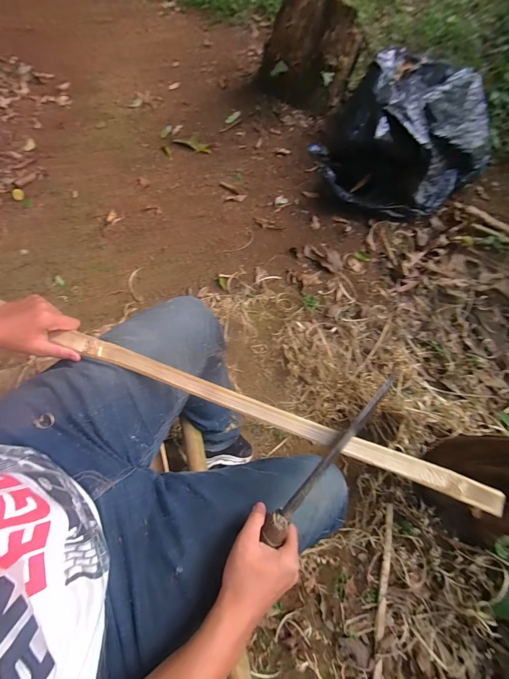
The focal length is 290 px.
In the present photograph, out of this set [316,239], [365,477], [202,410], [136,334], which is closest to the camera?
[136,334]

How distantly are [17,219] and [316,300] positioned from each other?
138.0cm

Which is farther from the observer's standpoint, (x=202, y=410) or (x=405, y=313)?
(x=405, y=313)

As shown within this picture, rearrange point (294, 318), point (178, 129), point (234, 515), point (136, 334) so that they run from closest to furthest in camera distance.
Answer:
point (234, 515), point (136, 334), point (294, 318), point (178, 129)

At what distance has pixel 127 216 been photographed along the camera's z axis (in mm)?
1292

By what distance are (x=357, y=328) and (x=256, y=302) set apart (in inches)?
15.34

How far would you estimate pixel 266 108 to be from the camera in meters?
1.586

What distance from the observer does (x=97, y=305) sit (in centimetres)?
113.9

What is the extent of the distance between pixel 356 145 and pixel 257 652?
1805 mm

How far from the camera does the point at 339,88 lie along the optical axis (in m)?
1.509

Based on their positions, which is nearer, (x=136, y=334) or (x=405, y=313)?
(x=136, y=334)

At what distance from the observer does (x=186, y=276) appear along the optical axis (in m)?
1.191

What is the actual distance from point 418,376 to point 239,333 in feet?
2.020

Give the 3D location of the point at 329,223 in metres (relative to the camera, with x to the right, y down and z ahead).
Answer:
(0.333, -0.517, 1.309)

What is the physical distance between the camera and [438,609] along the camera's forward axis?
81.3 centimetres

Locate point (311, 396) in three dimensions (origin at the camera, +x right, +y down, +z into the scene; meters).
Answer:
(0.196, 0.193, 1.001)

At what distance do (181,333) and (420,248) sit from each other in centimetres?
122.1

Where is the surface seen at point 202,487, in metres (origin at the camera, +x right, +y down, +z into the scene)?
(-0.077, 0.219, 0.436)

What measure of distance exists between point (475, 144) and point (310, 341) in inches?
41.95

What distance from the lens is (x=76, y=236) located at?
1264 millimetres

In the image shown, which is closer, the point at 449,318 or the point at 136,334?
the point at 136,334

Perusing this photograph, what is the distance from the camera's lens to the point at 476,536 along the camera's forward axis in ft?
2.659

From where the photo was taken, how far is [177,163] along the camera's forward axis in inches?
57.03
